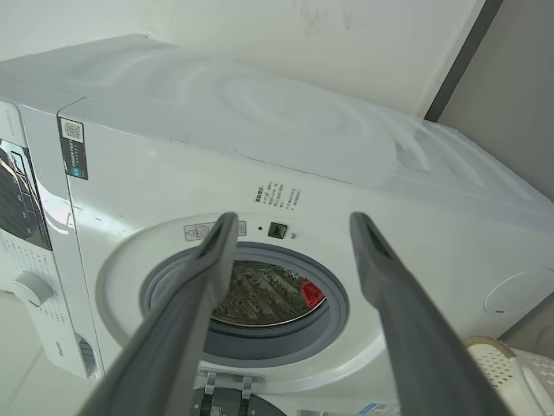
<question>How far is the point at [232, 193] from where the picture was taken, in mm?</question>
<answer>320</answer>
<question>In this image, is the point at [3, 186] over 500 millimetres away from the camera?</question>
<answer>no</answer>
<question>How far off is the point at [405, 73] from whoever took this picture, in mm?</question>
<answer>798</answer>
